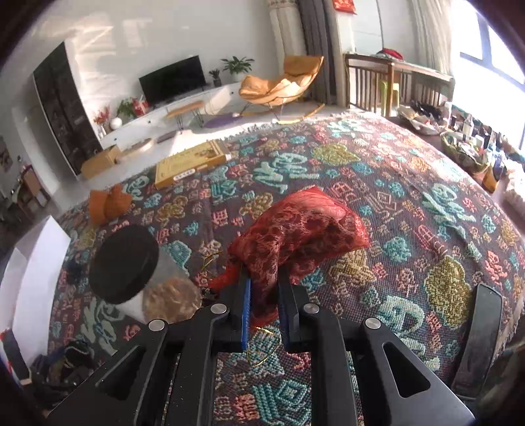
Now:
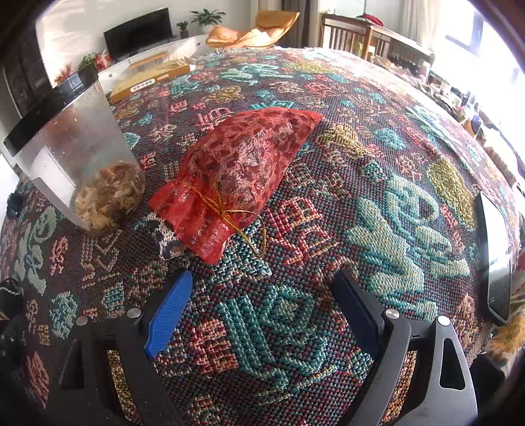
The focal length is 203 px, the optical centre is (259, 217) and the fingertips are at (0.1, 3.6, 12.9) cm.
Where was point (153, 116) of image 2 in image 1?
[199, 225]
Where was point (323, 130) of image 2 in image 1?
[336, 259]
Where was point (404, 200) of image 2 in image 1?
[390, 319]
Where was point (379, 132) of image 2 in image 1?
[389, 244]
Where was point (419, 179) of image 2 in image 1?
[413, 292]
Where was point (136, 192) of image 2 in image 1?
[196, 309]
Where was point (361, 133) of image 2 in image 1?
[371, 251]
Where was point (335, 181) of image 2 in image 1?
[337, 310]
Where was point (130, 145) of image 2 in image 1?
[183, 259]
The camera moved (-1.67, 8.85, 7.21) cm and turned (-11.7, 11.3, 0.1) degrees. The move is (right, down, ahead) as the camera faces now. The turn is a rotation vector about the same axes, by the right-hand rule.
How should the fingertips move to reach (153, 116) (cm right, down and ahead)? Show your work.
Same point in image 1: (199, 225)
Lens distortion: too large to triangulate
Estimated depth ≈ 22.5 cm
Right of the camera ≈ -14.6 cm
Down from the camera ≈ -13.9 cm
Offset = (right, down, depth) − fingertips = (-14.6, -13.9, 22.5) − (0.1, 3.6, 12.9) = (-14.7, -17.5, 9.6) cm
If I closed now, would that point be between the fingertips? no
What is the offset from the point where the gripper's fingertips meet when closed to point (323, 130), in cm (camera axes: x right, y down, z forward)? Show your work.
Same point in image 1: (336, 259)
Lens distortion: too large to triangulate
Estimated depth ≈ 18.3 cm
Right of the camera ≈ 6.4 cm
Down from the camera ≈ -8.7 cm
Offset = (right, down, depth) − fingertips = (6.4, -8.7, 18.3) − (0.1, 3.6, 12.9) = (6.3, -12.3, 5.4) cm
If I closed now, would that point be between the fingertips? no
